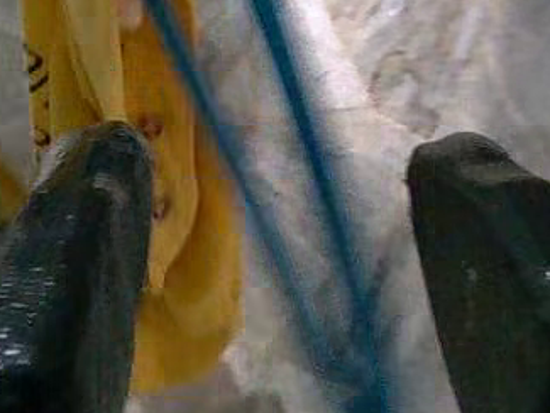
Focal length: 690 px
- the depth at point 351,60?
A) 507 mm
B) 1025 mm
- B) 1025 mm
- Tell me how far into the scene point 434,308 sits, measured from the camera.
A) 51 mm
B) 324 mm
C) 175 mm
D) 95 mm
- D) 95 mm
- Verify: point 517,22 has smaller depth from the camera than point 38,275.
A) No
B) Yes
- A) No
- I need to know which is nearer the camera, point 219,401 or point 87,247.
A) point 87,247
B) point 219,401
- A) point 87,247
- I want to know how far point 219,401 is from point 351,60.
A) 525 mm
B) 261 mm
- A) 525 mm
